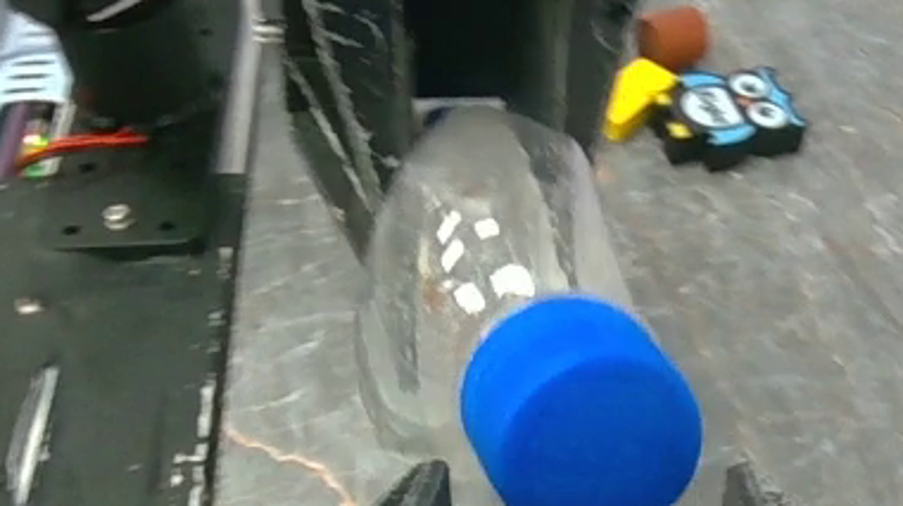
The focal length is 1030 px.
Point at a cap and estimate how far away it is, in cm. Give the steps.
Pixel: (583, 414)
Edge pixels: (491, 484), (664, 354)
Apparent size = √((664 - 491)² + (484 - 354)²) = 216 px
Physical size ≈ 2.8 cm
Distance = focal length · physical size / apparent size = 1030 · 2.8 / 216 = 13.4 cm
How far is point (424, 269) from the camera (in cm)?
17.8
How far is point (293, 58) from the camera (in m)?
0.232
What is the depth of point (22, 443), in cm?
38.0
